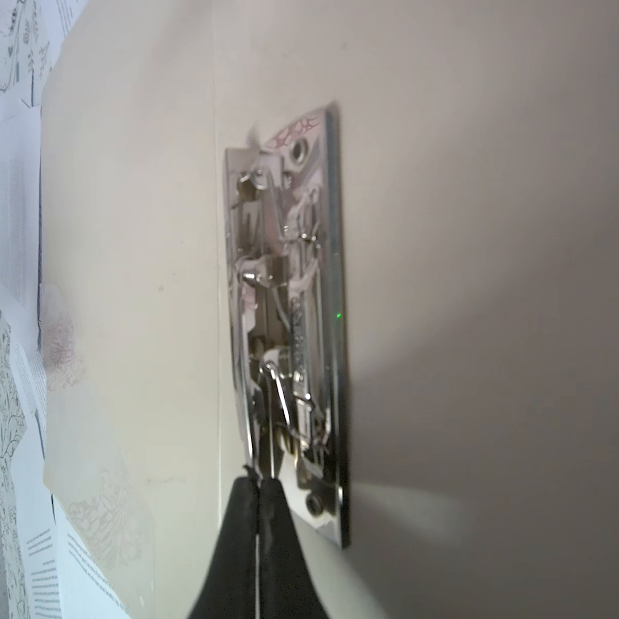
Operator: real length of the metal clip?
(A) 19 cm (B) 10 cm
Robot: (B) 10 cm
